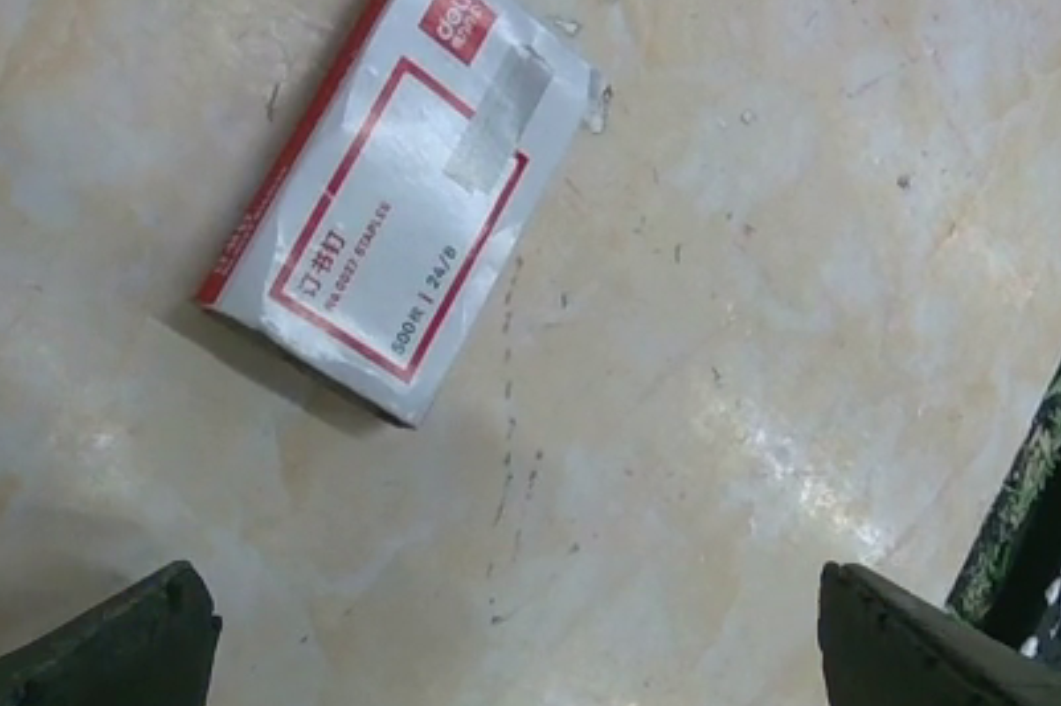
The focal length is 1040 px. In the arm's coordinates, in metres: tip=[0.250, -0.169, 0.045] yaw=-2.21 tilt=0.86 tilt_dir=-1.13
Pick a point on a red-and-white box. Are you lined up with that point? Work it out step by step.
Red-and-white box: pixel (371, 247)
Spot straight below the gripper: (412, 541)
Offset right in the picture ≈ -0.011 m
Offset up in the picture ≈ 0.050 m
Picture right, in the arm's axes = (cos(yaw), sin(yaw)) = (cos(-2.21), sin(-2.21)) = (-0.597, -0.803)
Picture up, in the arm's axes = (-sin(yaw), cos(yaw)) = (0.803, -0.597)
Move = offset right · picture right + offset up · picture up = -0.011 · (-0.597, -0.803) + 0.050 · (0.803, -0.597) = (0.047, -0.021) m
New position = tip + move = (0.250, -0.169) + (0.047, -0.021) = (0.297, -0.190) m
Distance to move = √(0.047² + (-0.021)²) = 0.051 m
Lined up (within 0.02 m)? 0.051 ≥ 0.02, so no
